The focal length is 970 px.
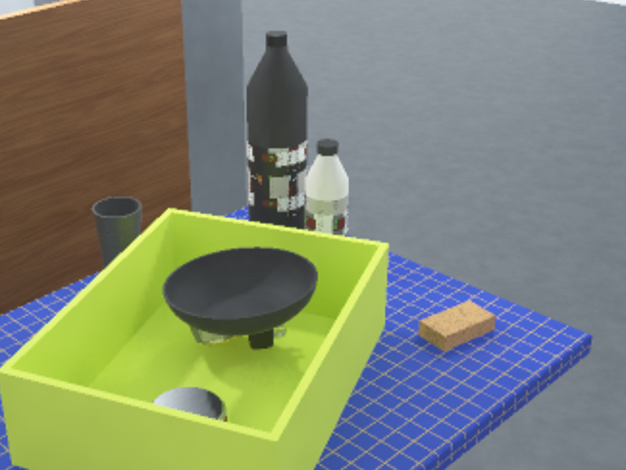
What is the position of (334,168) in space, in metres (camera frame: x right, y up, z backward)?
(0.028, 0.091, -1.333)

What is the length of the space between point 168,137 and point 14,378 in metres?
0.777

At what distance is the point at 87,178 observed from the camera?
5.081 feet

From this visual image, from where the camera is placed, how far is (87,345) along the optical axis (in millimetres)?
1108

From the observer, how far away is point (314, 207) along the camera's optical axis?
53.12 inches

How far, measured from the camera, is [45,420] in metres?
0.958

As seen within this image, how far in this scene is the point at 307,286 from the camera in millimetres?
1132

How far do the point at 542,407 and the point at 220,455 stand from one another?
1.571m

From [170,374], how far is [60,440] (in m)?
0.210

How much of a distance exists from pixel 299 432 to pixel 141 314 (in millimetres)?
373

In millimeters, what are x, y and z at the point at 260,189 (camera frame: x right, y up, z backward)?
(-76, 66, -1421)

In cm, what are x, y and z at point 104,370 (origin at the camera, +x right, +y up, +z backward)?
(-25.1, -16.5, -115.4)

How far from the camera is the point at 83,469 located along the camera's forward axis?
0.970 meters

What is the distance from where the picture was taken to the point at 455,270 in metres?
2.899

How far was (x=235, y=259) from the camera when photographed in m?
1.191

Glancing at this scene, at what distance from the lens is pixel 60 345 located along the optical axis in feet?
3.437

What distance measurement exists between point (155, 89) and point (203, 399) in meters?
0.705
